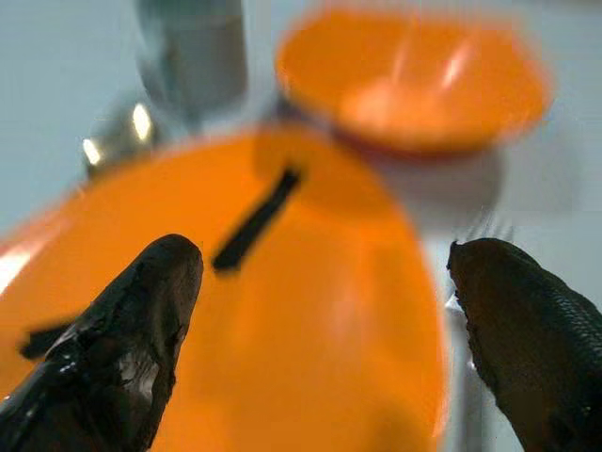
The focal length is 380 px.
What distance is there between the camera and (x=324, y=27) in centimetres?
28.9

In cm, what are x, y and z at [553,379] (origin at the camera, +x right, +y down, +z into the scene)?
(4.2, 2.6, 6.3)

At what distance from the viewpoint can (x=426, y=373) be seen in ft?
0.496

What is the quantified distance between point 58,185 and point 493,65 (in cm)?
30.1

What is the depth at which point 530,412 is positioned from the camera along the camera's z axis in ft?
0.224

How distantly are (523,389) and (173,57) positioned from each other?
0.866 ft

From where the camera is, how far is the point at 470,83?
0.274 m

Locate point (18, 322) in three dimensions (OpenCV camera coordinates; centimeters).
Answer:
(-13.3, 4.7, 17.7)

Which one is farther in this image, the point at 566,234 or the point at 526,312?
the point at 566,234

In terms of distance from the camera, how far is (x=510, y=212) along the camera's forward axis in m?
0.233

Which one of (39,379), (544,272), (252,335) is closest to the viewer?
(39,379)

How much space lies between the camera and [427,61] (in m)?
0.291

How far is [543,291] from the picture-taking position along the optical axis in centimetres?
7.1

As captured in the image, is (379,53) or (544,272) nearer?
(544,272)

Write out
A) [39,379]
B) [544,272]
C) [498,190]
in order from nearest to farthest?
1. [39,379]
2. [544,272]
3. [498,190]

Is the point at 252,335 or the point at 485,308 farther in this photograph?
the point at 252,335

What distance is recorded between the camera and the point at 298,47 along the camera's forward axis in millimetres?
274

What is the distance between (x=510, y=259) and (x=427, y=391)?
0.087 m

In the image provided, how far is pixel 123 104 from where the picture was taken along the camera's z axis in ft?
0.969

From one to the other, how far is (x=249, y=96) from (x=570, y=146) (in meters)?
0.243

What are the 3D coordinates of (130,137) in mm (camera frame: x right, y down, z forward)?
(-122, -61, 269)

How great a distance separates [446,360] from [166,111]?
251 mm

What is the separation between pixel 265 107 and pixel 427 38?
0.136m
